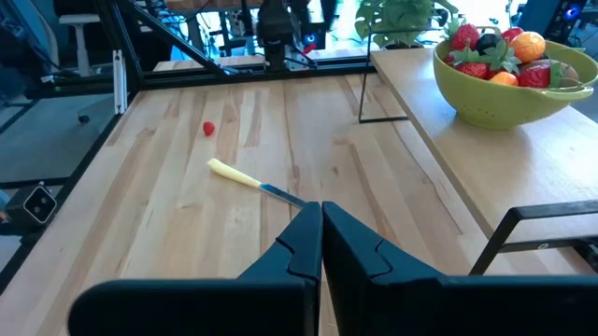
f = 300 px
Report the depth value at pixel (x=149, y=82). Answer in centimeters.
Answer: 76.5 centimeters.
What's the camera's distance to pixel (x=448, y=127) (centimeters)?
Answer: 34.9 centimeters.
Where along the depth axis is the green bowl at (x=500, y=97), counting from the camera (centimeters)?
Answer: 27.7 centimeters.
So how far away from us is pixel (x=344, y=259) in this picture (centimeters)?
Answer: 7.8 centimeters.
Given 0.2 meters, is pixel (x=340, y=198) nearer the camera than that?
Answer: Nope.
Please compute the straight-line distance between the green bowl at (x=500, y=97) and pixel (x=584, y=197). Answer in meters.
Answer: 0.112 meters.
